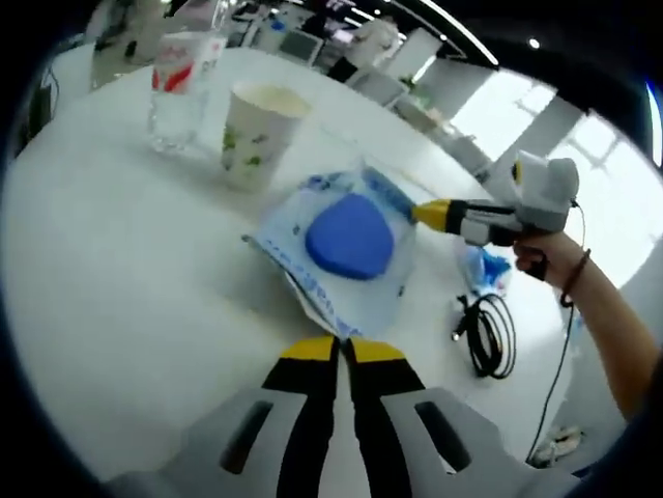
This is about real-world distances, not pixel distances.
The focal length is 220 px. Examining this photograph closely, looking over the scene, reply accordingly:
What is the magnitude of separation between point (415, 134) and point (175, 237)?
2.839 feet

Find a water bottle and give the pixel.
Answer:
(181, 88)

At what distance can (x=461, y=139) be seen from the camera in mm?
2020

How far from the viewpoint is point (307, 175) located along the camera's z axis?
0.739 ft

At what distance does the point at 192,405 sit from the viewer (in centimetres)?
7.0

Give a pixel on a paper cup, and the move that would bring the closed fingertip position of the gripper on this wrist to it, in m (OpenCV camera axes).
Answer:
(255, 134), offset (-0.055, -0.124, 0.003)

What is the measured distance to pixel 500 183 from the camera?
1.11 m

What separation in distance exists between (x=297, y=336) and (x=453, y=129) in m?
3.71

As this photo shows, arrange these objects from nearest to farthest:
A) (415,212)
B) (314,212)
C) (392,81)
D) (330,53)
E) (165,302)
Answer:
(165,302) < (314,212) < (415,212) < (392,81) < (330,53)

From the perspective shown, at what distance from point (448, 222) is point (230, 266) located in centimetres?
20.6

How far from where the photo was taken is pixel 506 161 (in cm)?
222.0

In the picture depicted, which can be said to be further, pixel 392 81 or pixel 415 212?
pixel 392 81

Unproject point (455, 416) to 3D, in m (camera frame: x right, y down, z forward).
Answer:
(0.035, 0.053, 0.045)

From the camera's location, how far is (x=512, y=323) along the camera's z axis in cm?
22.6

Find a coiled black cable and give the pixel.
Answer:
[487, 334]

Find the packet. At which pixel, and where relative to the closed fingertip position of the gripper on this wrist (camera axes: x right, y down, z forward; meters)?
(347, 233), offset (0.009, -0.058, 0.061)

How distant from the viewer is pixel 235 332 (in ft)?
0.36

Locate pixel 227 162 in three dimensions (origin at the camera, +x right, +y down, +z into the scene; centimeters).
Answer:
(-8.9, -6.4, 15.0)

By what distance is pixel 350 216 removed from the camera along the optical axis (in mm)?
200

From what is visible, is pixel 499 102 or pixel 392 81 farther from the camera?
pixel 499 102

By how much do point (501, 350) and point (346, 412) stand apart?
0.24m
